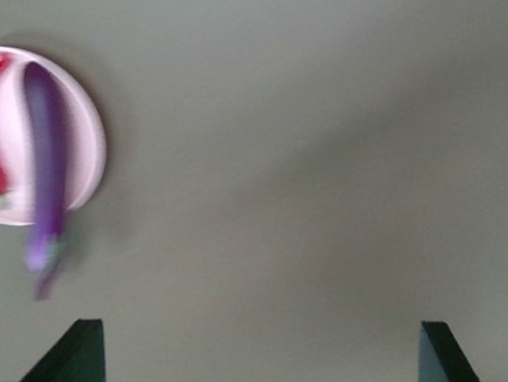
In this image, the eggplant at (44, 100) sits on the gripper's left.
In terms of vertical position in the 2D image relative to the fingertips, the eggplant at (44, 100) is further up.
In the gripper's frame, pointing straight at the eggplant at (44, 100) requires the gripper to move up.
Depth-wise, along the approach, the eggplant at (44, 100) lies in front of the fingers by 372mm.
